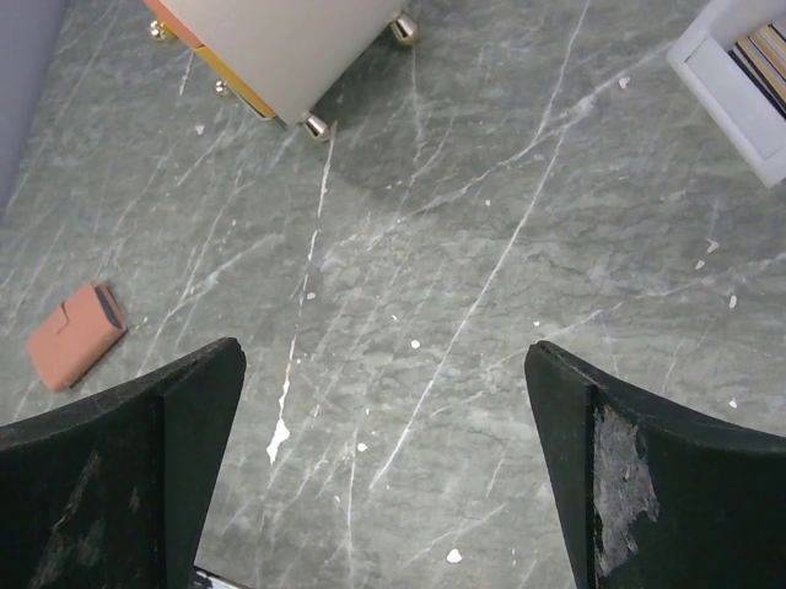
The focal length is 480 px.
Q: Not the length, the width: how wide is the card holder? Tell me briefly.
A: Around 11.4 centimeters, I'd say.
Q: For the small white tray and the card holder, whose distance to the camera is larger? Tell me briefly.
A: The card holder is further away.
